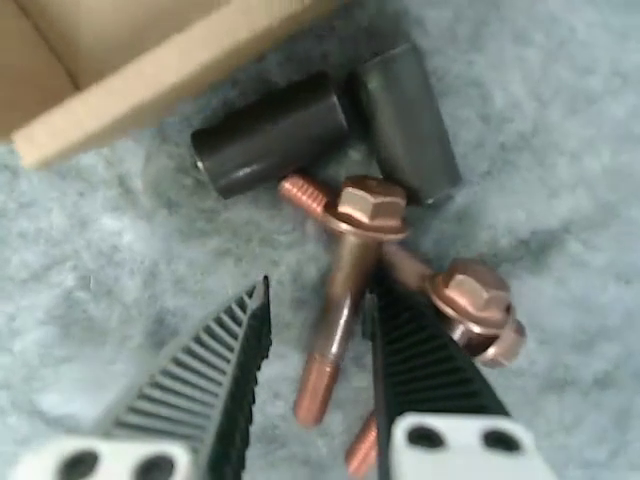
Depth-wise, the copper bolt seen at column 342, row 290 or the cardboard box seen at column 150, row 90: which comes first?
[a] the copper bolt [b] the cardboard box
[b]

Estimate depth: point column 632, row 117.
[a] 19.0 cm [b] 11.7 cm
[b]

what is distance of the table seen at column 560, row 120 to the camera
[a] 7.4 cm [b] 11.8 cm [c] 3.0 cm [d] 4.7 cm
[b]

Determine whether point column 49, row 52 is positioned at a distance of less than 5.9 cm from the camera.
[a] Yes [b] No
[b]

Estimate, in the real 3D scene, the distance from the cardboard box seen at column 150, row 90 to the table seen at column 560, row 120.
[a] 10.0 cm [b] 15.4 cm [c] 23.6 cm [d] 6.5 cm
[a]

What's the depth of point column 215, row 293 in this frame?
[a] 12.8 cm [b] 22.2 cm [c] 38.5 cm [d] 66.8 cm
[a]

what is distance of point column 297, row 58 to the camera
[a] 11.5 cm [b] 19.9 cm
[a]

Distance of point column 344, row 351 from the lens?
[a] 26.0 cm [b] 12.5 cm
[b]

